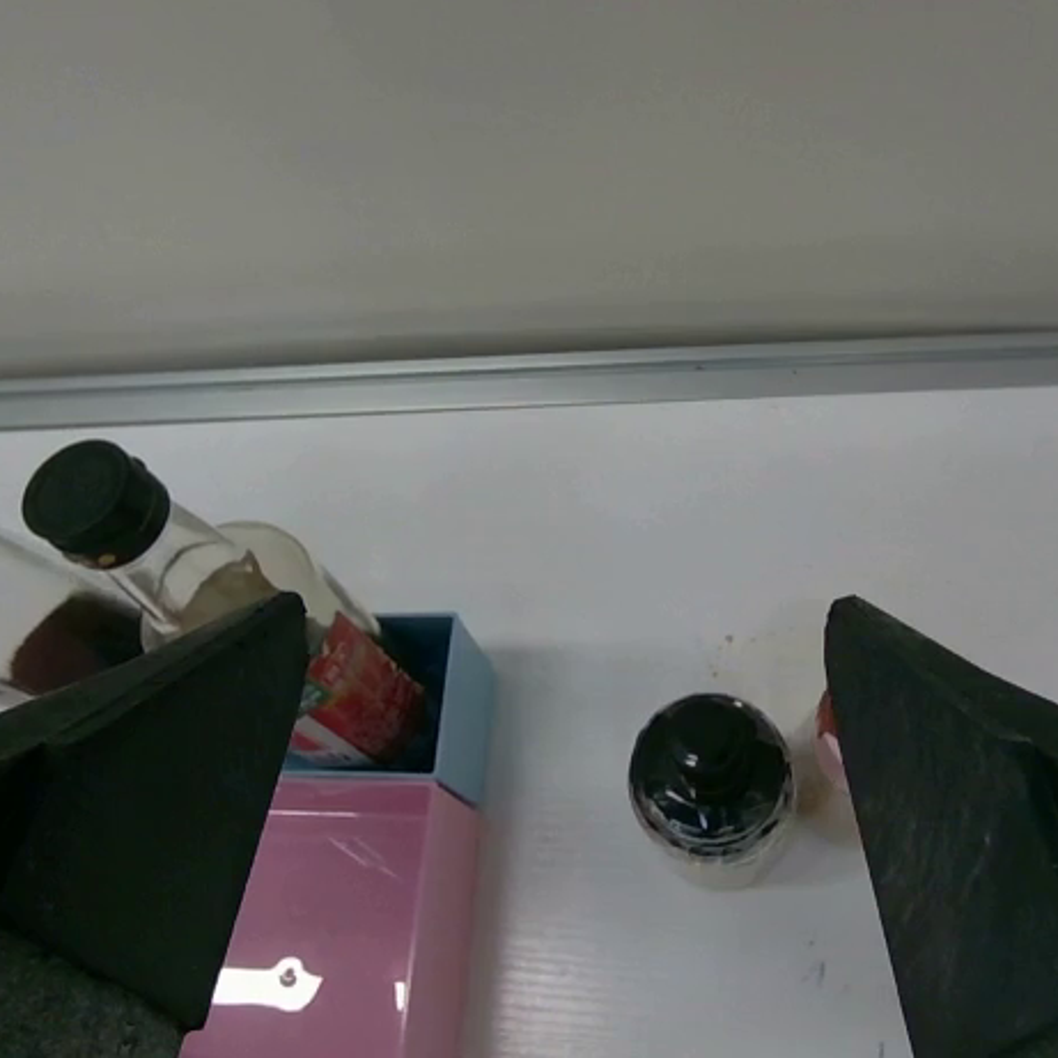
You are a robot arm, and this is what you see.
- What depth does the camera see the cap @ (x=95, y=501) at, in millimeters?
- 237 mm
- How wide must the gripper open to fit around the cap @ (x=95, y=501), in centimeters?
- 3.5 cm
